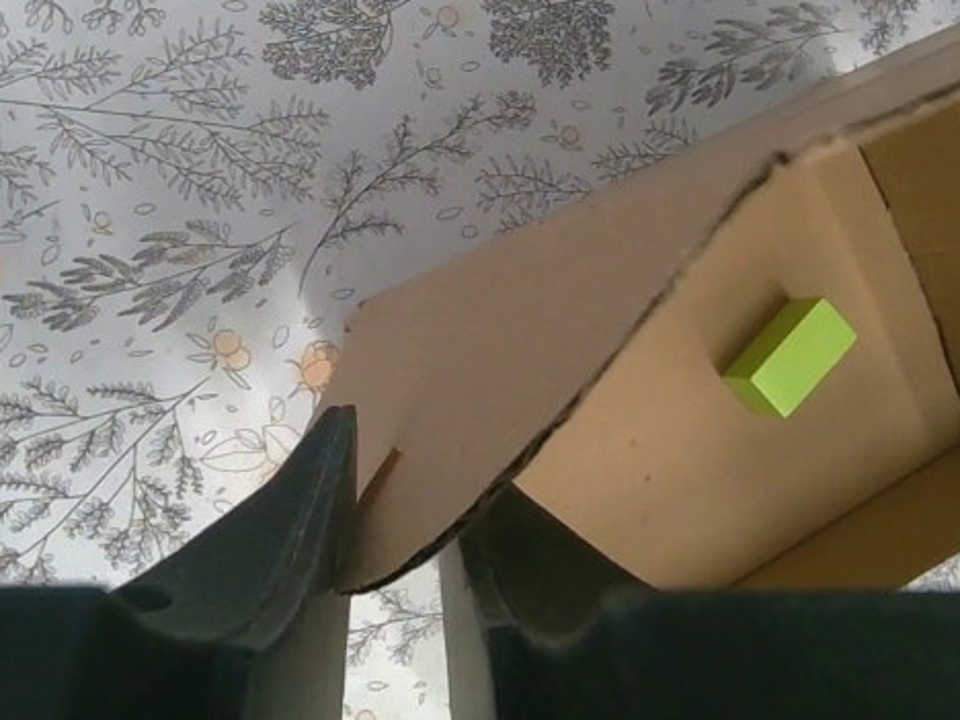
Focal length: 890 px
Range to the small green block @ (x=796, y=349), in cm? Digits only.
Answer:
37
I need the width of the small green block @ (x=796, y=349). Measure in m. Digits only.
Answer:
0.03
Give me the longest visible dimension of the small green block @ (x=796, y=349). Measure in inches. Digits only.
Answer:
2
